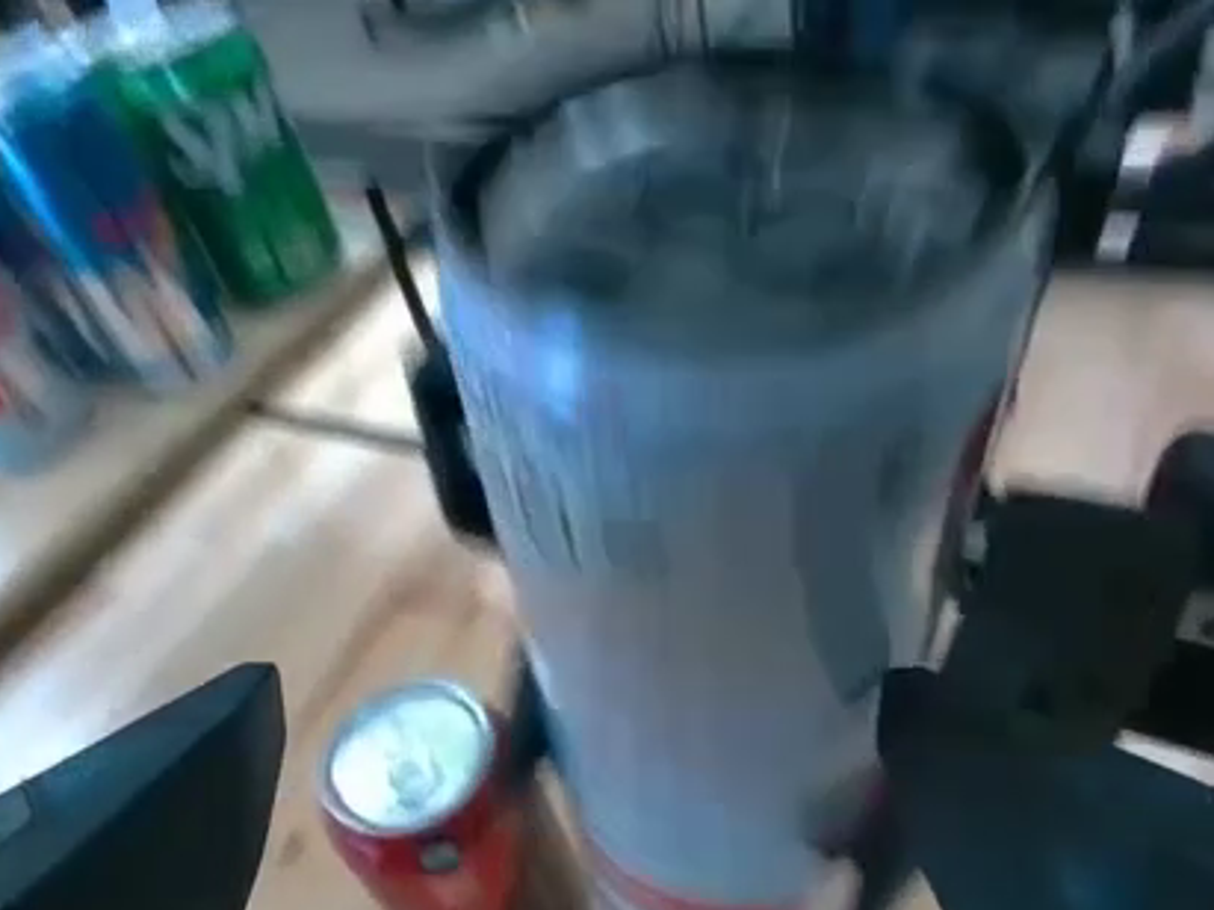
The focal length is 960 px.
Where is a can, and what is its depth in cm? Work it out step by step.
Pixel: (444, 828)
Opposite edges: (370, 891), (543, 802)
Size in pixels = √((543 − 370)² + (891 − 802)²) = 195 px
Actual size ≈ 5.7 cm
Distance from the camera = focal length × actual size / size in pixels = 960 × 5.7 / 195 = 28.1 cm
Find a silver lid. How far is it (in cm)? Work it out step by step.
Pixel: (412, 748)
Opposite edges: (342, 824), (472, 694)
Size in pixels = √((472 − 342)² + (824 − 694)²) = 184 px
Actual size ≈ 5.3 cm
Distance from the camera = focal length × actual size / size in pixels = 960 × 5.3 / 184 = 27.7 cm
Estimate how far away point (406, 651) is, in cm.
48.1
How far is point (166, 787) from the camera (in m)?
0.077
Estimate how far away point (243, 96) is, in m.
0.399
